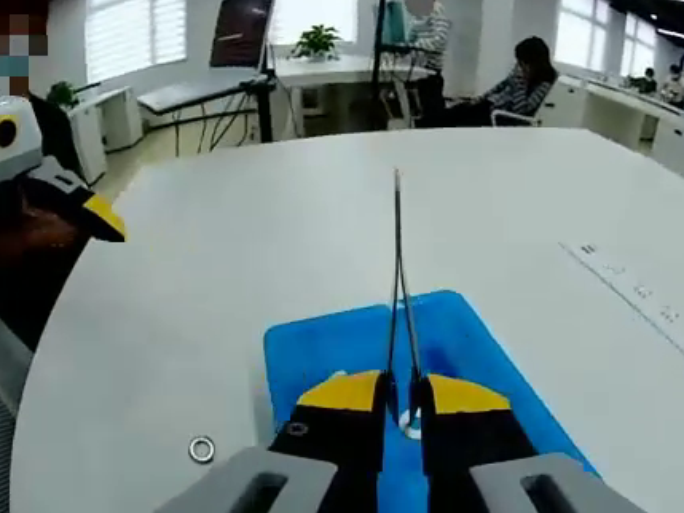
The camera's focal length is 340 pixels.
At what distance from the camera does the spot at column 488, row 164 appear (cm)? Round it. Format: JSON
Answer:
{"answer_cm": 51}
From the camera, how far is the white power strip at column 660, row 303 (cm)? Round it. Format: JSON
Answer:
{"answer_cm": 22}
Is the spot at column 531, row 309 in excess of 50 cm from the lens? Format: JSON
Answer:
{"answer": false}
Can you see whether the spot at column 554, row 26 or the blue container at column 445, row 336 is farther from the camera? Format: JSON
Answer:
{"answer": "spot at column 554, row 26"}
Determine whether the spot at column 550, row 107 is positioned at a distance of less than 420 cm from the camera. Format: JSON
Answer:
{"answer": true}
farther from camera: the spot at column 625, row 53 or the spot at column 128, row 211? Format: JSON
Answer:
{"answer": "spot at column 625, row 53"}
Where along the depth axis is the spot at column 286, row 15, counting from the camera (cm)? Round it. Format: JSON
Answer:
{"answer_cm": 332}
